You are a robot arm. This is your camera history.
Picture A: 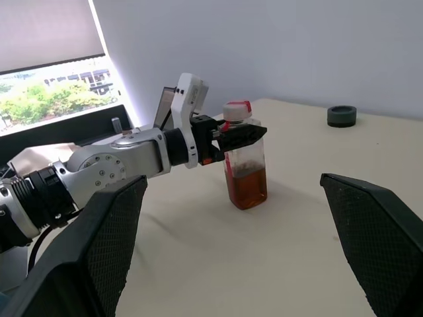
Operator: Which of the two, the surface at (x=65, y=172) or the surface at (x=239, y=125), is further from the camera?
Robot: The surface at (x=239, y=125).
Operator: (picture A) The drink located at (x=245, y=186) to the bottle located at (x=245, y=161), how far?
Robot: About 38mm.
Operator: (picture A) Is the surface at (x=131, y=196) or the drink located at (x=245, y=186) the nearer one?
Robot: The surface at (x=131, y=196).
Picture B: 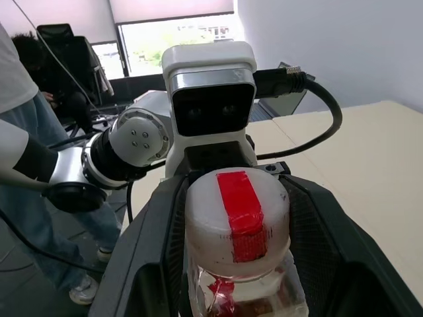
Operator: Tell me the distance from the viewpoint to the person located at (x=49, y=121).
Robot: About 934mm.
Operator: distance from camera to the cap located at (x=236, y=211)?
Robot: About 81mm.
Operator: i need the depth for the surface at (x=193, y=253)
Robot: About 90mm.
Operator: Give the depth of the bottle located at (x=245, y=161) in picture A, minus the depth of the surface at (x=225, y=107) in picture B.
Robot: 234mm.
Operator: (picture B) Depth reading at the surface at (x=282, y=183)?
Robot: About 95mm.
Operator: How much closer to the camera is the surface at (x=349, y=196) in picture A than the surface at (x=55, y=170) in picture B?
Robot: 210mm.
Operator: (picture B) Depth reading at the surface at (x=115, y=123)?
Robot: About 261mm.
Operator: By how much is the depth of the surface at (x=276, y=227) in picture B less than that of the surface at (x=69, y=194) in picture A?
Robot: 193mm.
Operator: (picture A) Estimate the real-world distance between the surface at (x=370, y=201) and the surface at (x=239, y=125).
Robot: About 274mm.
